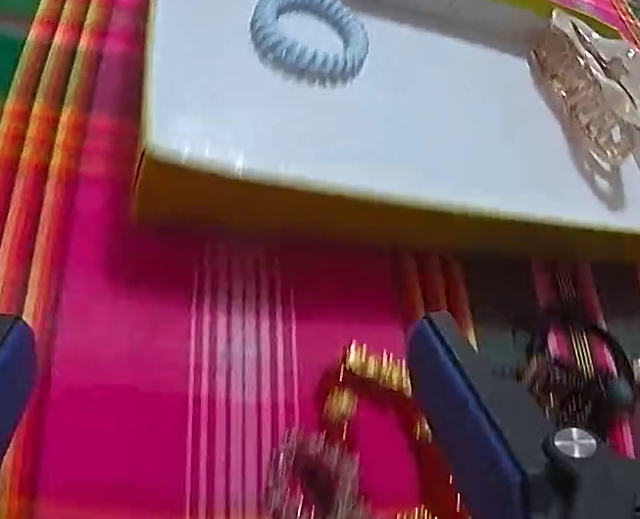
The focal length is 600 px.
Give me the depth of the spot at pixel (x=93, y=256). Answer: It's roughly 17.1 cm from the lens.
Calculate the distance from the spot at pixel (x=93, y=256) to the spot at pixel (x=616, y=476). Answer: Around 14.9 cm, point to point.
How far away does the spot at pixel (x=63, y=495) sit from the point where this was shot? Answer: It's roughly 13.7 cm from the lens.
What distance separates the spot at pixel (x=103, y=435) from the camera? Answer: That's 14.9 cm.
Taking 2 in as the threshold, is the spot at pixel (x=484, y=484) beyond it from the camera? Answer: Yes.
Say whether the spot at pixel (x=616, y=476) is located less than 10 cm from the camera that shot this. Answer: Yes.
